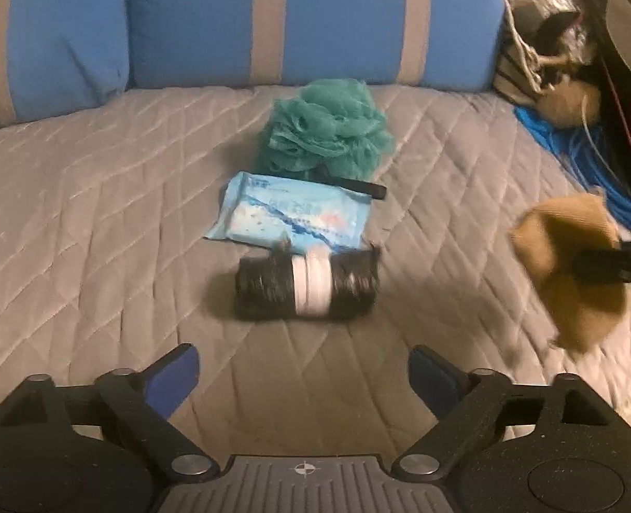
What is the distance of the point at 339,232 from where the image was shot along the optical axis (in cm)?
29.3

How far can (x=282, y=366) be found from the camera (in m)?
0.226

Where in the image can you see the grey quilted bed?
(48,207)

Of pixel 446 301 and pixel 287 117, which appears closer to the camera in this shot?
pixel 446 301

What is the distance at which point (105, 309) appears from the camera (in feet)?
0.766

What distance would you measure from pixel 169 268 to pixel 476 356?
22.6cm

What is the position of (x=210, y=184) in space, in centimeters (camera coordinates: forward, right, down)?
(34.2, -9.6, -6.6)

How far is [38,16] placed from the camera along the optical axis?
0.316m

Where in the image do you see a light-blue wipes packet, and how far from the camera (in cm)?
(295, 217), 29.6 cm

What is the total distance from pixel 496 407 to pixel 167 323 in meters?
0.210

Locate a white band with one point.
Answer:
(308,286)

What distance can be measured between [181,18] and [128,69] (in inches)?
4.01

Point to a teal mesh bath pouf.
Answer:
(326,129)

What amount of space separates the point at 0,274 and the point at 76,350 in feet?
0.376

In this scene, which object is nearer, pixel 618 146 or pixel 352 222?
pixel 352 222

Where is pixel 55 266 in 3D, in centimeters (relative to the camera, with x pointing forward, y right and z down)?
(25.0, -20.1, 0.8)

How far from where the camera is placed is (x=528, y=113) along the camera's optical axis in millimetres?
524

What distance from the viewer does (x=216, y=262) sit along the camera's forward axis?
0.277 metres

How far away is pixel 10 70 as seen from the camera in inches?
13.12

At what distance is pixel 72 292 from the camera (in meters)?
0.237

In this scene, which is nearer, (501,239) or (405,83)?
(501,239)
